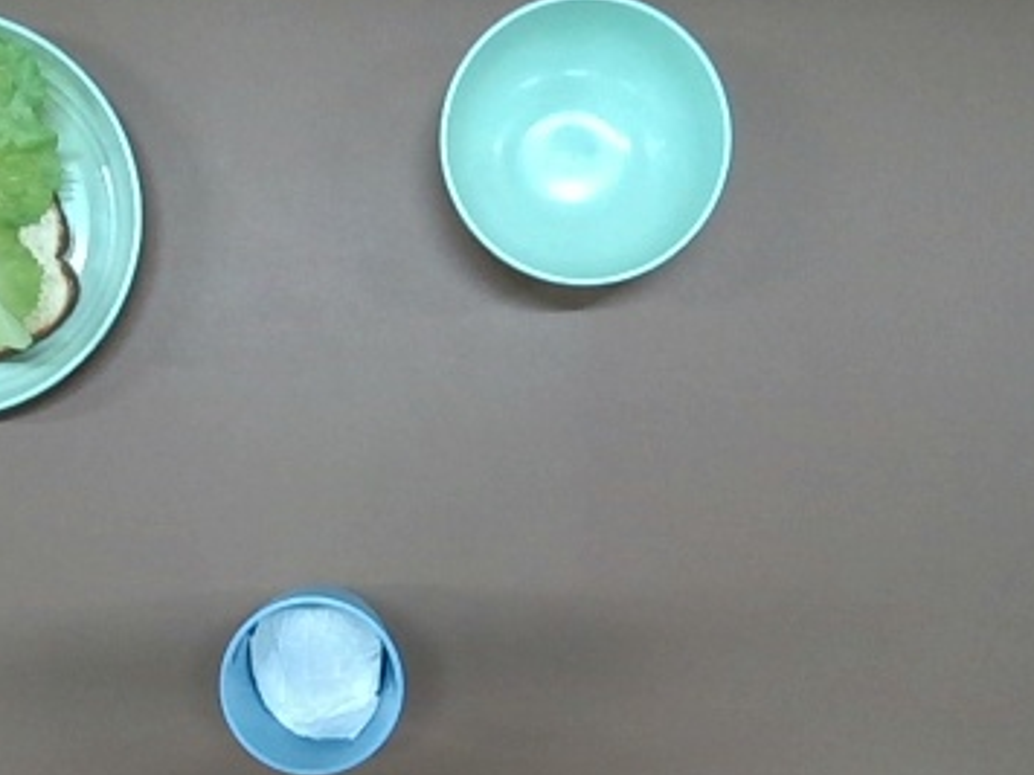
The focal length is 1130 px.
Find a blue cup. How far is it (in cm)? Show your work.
Position in the image: (294, 756)
Opposite edges: (247, 749), (379, 618)
Size in the image = √((379 - 247)² + (749 - 618)²) = 186 px
True size ≈ 8.9 cm
Distance from the camera = focal length · true size / size in the image = 1130 · 8.9 / 186 = 54.1 cm
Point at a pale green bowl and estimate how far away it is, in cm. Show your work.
Position in the image: (585, 117)
Opposite edges: (440, 137), (730, 137)
Size in the image = 730 - 440 = 290 px
True size ≈ 13.7 cm
Distance from the camera = focal length · true size / size in the image = 1130 · 13.7 / 290 = 53.4 cm
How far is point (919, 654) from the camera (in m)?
0.591
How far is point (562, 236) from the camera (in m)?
0.564
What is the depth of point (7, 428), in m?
0.579
